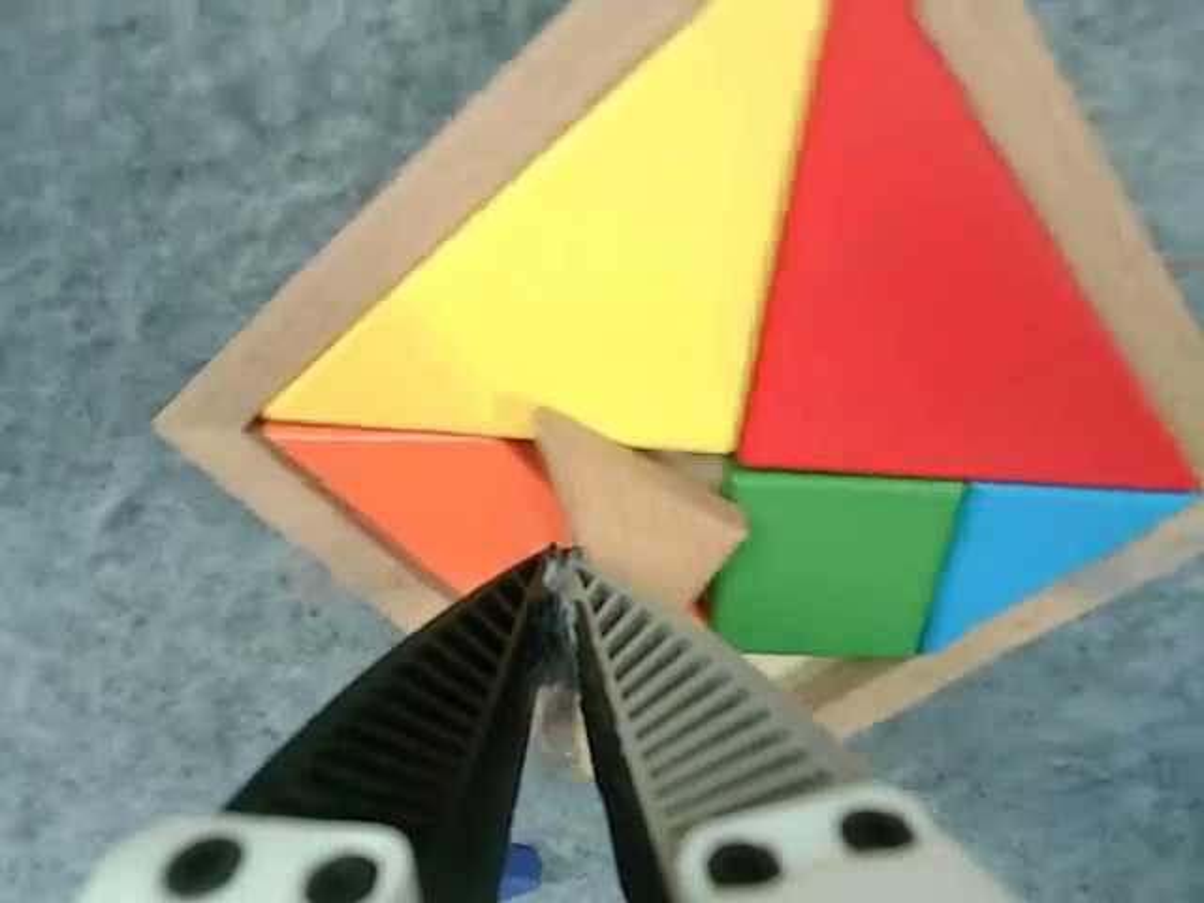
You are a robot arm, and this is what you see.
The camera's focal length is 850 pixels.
In real life, the wood-coloured triangle at column 631, row 499 is about 1.2 inches long.
To grasp the wood-coloured triangle at column 631, row 499, the gripper must open about 0.7 inches.
Of the two, the blue triangle at column 1026, row 555 and the yellow triangle at column 602, row 245, the farther is the blue triangle.
The camera sees the green square at column 836, row 555 at a depth of 5.2 inches.
